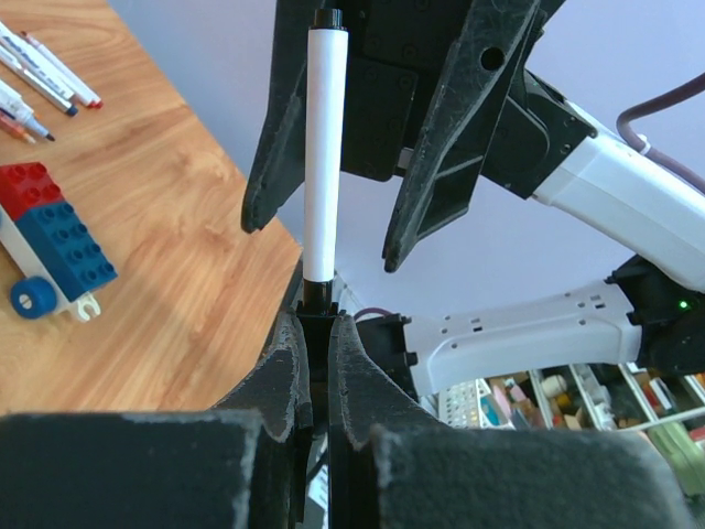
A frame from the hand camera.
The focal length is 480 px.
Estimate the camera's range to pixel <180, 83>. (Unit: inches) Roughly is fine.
26 in
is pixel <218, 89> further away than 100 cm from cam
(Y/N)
N
